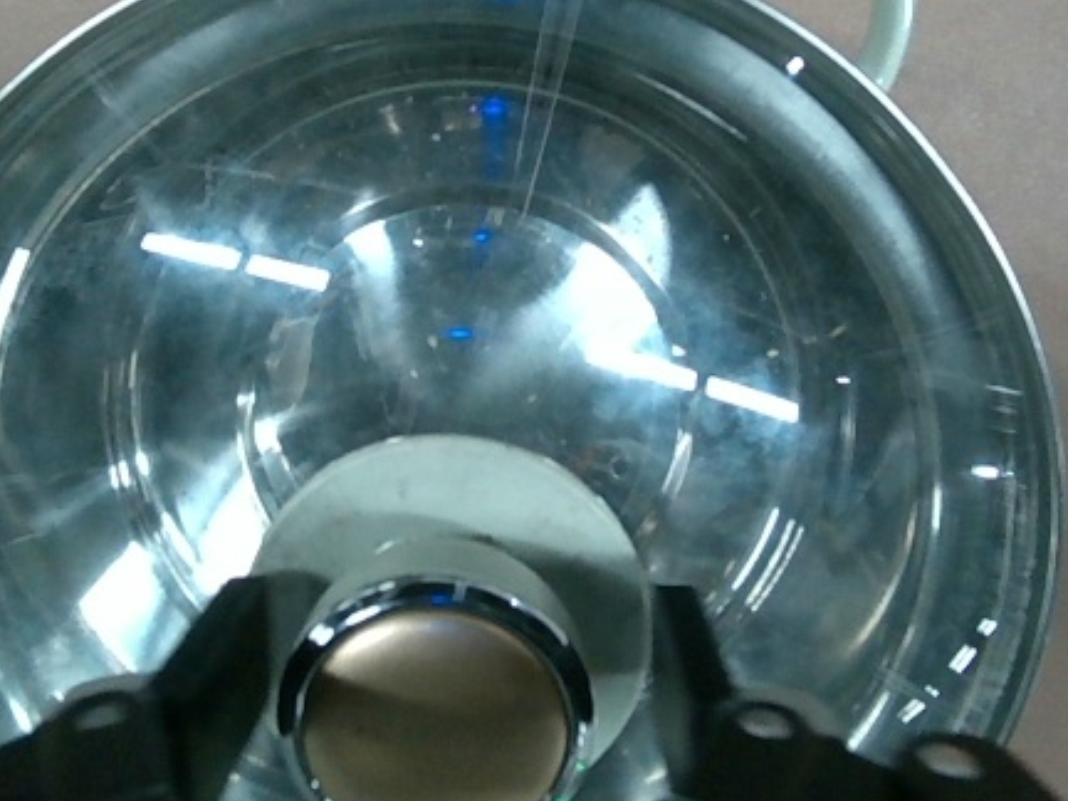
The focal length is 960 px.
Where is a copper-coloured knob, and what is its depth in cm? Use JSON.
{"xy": [441, 715], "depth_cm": 13.4}
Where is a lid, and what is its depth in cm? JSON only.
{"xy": [466, 260], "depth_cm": 24.4}
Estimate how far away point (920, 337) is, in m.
0.20
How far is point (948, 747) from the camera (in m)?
0.10
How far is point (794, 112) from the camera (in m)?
0.19
